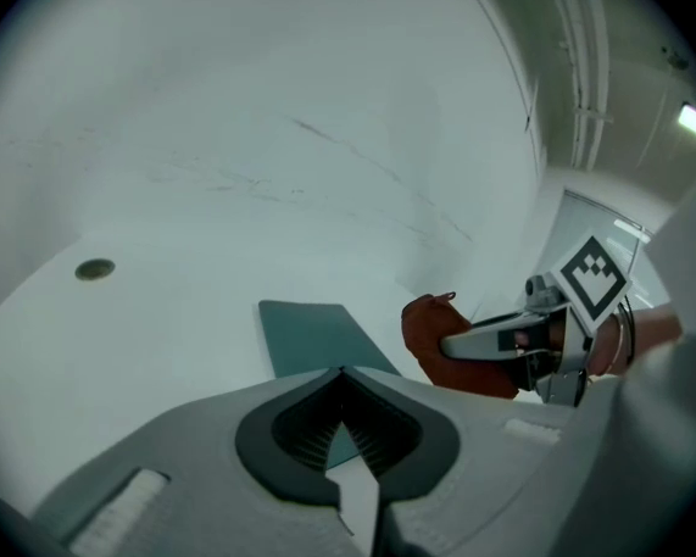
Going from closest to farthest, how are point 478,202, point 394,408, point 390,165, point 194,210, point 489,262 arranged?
point 394,408
point 194,210
point 390,165
point 478,202
point 489,262

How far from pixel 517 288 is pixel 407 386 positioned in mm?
2672

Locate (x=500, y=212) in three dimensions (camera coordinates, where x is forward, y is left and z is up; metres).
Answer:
(0.998, -1.029, 0.446)

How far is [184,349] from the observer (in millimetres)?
152

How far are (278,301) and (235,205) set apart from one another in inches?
8.59

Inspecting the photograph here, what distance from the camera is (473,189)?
707mm

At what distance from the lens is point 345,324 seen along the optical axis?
290 mm

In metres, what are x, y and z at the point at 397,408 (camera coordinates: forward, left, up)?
(0.063, -0.020, -0.052)

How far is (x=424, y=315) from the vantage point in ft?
0.66

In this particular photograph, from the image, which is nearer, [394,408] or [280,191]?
[394,408]

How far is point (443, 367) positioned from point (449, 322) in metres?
0.05

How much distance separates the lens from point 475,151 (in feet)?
1.98

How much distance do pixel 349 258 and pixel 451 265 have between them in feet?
2.14

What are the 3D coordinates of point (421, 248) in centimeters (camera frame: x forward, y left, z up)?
(68.1, -28.4, 11.9)

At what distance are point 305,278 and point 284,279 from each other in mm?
54

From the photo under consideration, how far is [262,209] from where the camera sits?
348 millimetres

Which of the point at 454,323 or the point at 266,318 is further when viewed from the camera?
the point at 266,318

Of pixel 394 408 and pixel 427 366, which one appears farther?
pixel 427 366

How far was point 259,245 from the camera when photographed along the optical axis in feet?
1.24

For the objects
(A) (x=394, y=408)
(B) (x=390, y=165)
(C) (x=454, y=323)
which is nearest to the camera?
(A) (x=394, y=408)

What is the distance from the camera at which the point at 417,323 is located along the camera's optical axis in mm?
202

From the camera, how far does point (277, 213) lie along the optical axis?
369 millimetres

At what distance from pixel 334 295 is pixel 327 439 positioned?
314mm
